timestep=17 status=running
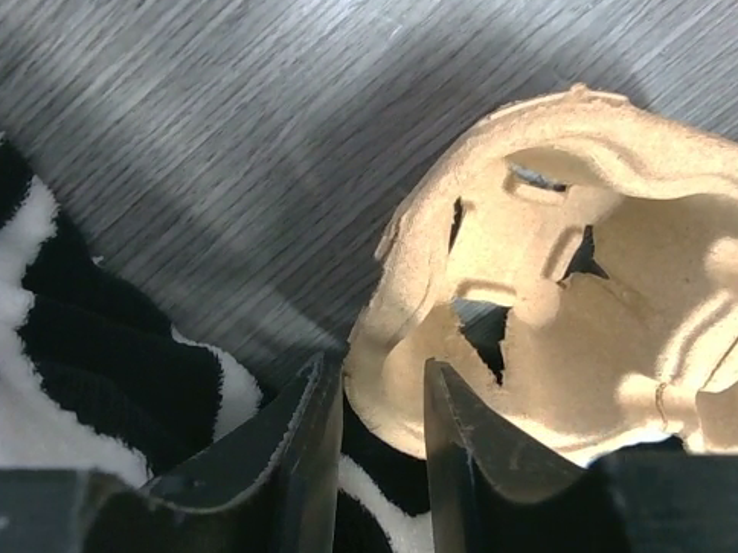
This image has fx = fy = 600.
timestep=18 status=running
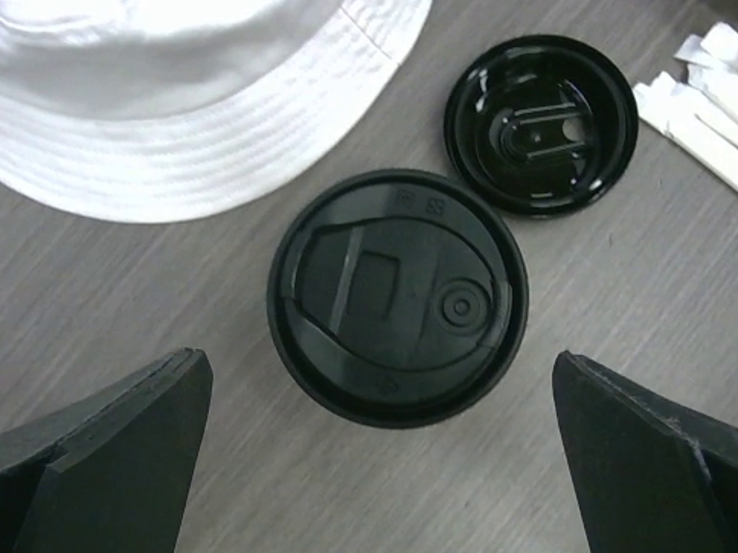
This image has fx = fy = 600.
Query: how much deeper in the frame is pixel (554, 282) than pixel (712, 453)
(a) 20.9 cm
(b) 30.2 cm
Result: a
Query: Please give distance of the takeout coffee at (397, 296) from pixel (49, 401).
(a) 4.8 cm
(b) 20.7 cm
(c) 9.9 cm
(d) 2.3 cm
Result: b
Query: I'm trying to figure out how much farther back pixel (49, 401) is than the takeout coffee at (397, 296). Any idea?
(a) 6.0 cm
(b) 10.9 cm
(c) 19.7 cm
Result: b
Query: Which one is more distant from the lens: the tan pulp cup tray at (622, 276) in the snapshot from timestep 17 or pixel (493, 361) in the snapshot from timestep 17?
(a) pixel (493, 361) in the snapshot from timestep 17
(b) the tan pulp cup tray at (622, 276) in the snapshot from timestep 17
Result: a
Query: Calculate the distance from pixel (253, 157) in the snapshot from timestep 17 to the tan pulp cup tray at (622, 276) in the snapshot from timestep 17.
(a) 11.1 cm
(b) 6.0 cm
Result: a
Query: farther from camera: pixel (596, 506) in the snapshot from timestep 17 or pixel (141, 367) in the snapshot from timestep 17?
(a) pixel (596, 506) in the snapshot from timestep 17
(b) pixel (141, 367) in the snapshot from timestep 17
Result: b
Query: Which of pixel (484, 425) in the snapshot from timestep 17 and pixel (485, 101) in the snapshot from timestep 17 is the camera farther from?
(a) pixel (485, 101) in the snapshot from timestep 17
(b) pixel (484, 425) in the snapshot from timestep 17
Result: a
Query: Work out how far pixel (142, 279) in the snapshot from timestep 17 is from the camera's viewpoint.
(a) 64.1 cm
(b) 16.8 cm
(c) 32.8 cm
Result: b
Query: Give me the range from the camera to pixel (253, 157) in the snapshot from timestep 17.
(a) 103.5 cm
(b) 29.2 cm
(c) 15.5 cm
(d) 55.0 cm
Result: c
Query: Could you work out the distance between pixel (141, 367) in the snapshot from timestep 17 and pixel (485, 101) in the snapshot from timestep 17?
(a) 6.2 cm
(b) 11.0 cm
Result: b
